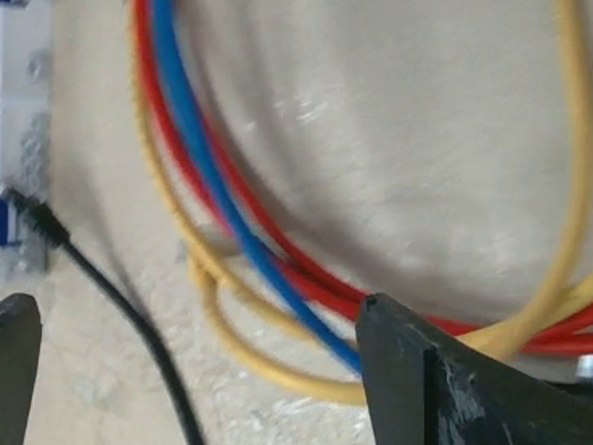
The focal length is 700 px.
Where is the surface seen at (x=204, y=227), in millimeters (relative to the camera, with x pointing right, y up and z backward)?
(-38, -2, -280)

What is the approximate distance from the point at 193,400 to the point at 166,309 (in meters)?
0.04

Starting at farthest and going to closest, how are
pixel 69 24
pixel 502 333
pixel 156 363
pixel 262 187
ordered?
pixel 69 24 → pixel 156 363 → pixel 262 187 → pixel 502 333

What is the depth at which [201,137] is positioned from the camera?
0.826 ft

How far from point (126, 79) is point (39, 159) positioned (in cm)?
7.5

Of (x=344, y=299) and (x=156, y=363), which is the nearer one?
(x=344, y=299)

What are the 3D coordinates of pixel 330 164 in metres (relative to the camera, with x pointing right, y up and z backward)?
(0.011, 0.020, -0.250)

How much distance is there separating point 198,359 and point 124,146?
0.10m

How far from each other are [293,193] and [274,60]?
50 mm

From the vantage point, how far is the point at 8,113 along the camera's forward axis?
0.33 metres

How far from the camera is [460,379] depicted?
0.10 metres

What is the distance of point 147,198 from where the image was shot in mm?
313

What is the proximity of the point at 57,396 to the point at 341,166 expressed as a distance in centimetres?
23.1

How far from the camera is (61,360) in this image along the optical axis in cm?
37.1

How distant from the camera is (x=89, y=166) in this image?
0.34 metres

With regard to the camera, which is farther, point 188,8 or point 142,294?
point 142,294

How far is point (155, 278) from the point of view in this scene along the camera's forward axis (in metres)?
0.32

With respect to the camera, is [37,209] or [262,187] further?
[37,209]

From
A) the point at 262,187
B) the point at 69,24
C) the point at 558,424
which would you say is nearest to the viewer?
the point at 558,424

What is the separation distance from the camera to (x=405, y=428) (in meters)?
0.12

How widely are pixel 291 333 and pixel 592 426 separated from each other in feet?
0.59

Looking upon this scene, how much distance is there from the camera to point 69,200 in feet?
1.15

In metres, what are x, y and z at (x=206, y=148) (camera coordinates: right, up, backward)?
(-0.033, 0.027, -0.251)
